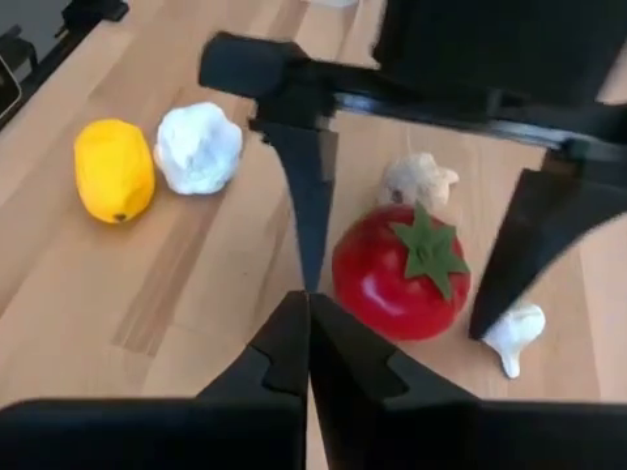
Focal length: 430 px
Q1. Taking the garlic bulb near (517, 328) as the fixed target, in which direction, right or left, must the yellow lemon travel within the frame?
A1. Right.

Q2. Is the width of the yellow lemon larger than 3 cm? (Y/N)
A2. Y.

Q3. From what you can see on screen, is the red fruit near (401, 272) up or down from the yellow lemon?
A3. Down.

